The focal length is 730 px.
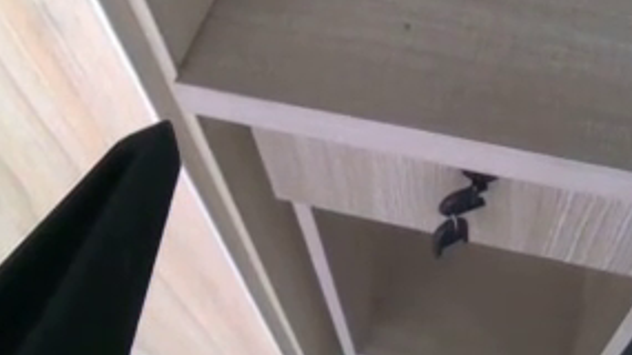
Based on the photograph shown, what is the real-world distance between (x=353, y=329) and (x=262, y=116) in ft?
1.61

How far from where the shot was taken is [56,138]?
478 mm

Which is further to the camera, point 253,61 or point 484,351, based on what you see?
point 484,351

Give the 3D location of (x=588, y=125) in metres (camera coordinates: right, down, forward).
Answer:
(0.143, -0.027, 0.364)

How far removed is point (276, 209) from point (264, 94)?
0.22m

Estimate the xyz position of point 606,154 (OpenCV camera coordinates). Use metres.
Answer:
(0.148, -0.011, 0.353)

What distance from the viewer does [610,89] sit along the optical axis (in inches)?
14.72

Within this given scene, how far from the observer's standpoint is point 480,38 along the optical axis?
40.1cm

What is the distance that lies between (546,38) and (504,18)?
27 mm

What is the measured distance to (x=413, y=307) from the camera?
0.93 meters

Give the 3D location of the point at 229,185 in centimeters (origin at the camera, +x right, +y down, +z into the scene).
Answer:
(-5.9, 0.6, 51.6)

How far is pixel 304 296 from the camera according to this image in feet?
2.51

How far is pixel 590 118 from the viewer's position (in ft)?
1.20

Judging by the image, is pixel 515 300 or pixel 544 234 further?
pixel 515 300

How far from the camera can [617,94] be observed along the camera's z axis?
372 millimetres

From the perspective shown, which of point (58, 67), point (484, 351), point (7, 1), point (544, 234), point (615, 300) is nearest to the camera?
point (7, 1)

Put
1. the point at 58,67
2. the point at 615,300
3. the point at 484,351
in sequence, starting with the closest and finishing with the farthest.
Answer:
the point at 58,67
the point at 615,300
the point at 484,351

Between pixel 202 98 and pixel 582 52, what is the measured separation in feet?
0.70

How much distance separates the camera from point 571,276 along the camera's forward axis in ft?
3.03

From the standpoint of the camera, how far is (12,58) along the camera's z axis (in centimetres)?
40.8

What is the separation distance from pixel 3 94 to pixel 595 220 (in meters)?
0.36

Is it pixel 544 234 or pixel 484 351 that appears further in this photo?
pixel 484 351

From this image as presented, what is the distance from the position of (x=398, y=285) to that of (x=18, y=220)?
0.49 metres
